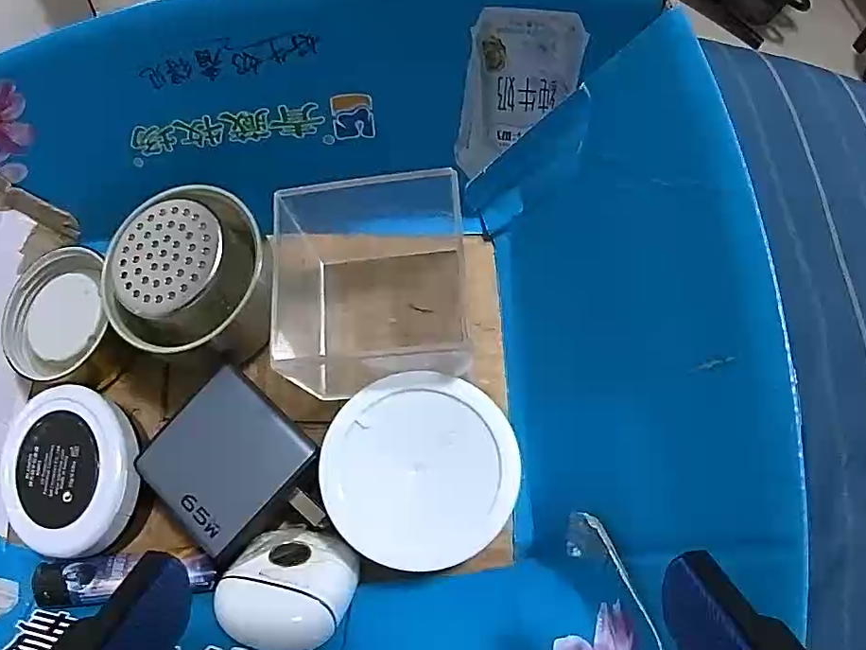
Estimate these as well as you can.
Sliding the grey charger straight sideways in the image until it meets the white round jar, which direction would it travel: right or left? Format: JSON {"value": "left"}
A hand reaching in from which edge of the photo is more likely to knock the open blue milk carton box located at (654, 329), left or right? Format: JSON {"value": "right"}
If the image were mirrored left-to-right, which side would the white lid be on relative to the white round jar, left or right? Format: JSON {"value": "left"}
